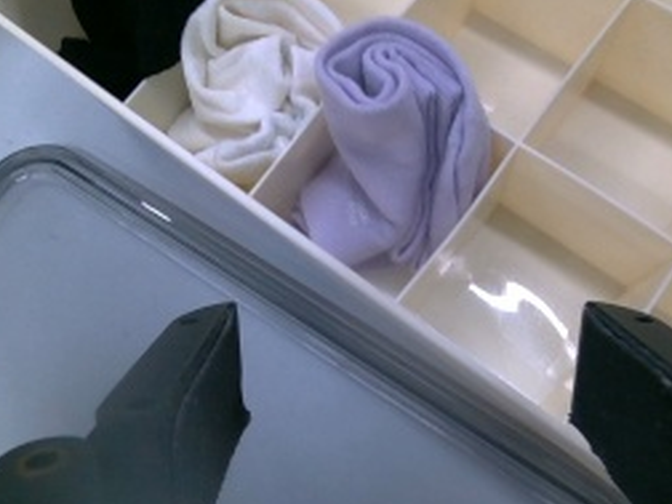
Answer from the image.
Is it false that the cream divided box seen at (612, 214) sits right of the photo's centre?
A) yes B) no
B
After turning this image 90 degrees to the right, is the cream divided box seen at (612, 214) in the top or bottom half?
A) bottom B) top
A
